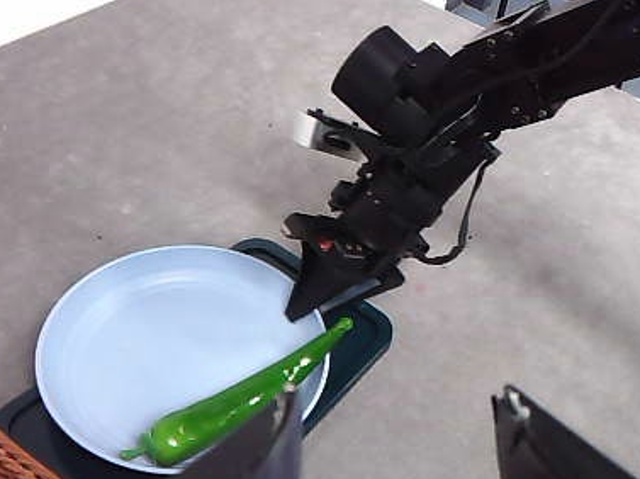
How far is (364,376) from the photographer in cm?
59.3

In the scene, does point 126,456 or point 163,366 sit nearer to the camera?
point 126,456

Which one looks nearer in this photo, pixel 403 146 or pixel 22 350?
pixel 403 146

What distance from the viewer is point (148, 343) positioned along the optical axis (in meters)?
0.60

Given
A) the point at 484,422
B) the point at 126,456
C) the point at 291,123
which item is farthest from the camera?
the point at 291,123

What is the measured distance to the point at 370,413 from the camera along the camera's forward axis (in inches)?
22.36

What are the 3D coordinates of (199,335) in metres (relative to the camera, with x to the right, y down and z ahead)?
(-0.092, 0.074, 0.607)

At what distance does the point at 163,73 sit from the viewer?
0.86 m

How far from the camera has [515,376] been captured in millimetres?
606

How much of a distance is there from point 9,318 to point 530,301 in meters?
0.42

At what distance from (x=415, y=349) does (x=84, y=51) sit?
1.685ft

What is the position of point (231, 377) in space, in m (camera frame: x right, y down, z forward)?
(-0.065, 0.103, 0.580)

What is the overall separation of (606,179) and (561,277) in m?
0.18

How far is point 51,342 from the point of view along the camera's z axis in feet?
1.86

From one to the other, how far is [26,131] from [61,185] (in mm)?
88

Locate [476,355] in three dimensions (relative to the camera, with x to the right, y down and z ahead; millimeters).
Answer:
(127, 95, 619)

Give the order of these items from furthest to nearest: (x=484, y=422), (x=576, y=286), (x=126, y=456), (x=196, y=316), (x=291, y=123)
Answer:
(x=291, y=123) → (x=576, y=286) → (x=196, y=316) → (x=484, y=422) → (x=126, y=456)

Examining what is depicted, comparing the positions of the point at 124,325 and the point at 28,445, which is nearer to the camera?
the point at 28,445

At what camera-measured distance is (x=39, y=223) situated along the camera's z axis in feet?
2.25

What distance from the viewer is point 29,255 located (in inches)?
25.90

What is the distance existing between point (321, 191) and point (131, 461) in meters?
0.32

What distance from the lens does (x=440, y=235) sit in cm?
72.0

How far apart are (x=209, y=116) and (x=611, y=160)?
1.443ft
